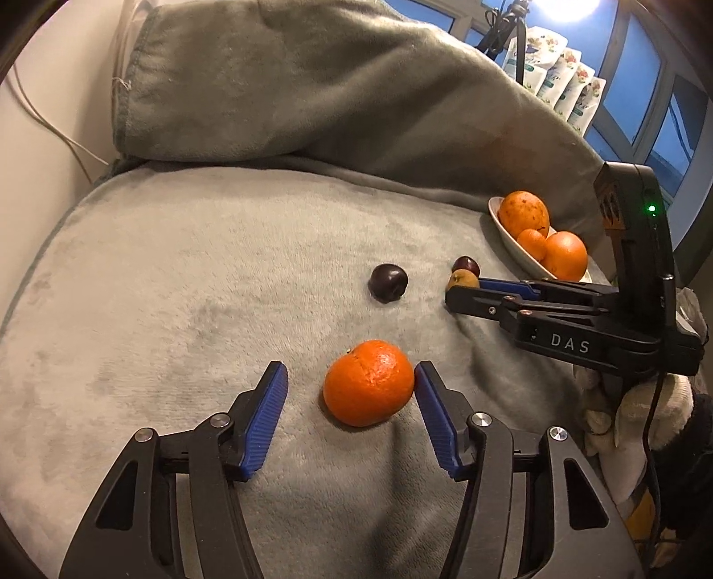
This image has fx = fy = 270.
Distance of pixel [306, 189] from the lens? Around 24.1 centimetres.
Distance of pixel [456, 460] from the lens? Around 6.0 centimetres.
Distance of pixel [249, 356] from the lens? Around 12.4 centimetres.
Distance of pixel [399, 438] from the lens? Around 11.5 centimetres.
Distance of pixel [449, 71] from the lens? Around 19.9 centimetres.
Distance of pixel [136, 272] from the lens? Around 13.3 centimetres.
